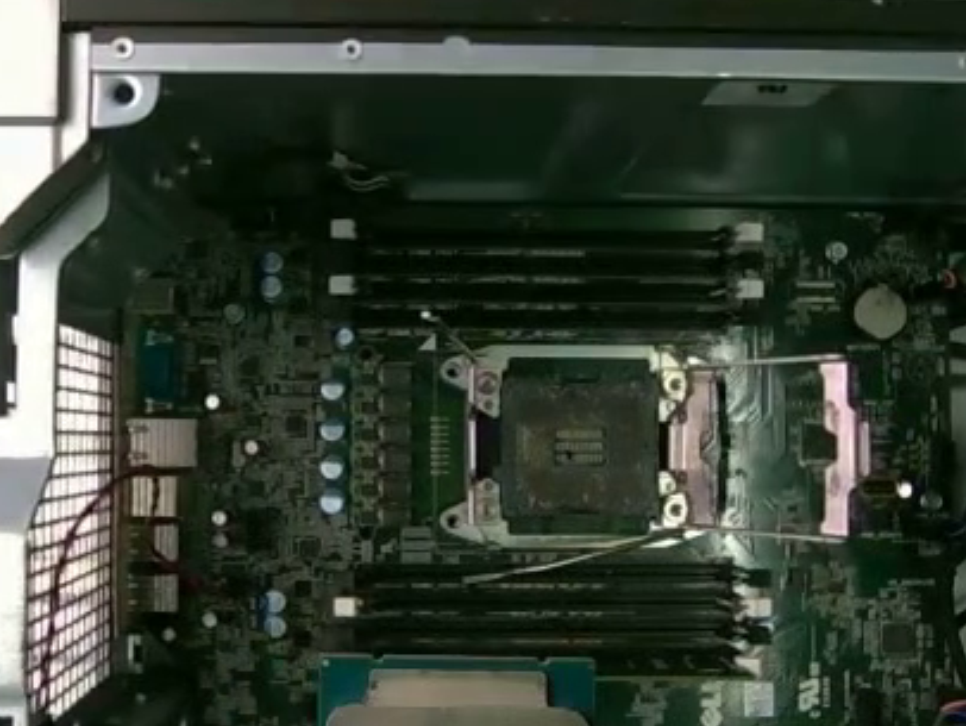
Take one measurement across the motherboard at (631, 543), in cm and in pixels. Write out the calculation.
True size ≈ 29.7 cm
Opposite edges: (132, 534), (934, 550)
Apparent size = sqrt((934 - 132)^2 + (550 - 534)^2) = 802 px
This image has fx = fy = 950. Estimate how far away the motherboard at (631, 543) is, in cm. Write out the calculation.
Depth = focal length * true size / apparent size = 950 * 29.7 / 802 = 35.2 cm
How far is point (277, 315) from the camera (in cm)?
35.3
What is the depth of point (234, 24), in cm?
20.5
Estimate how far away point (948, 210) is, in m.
0.357
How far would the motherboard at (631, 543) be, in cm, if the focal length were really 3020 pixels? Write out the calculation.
Depth = focal length * true size / apparent size = 3020 * 29.7 / 802 = 111.8 cm
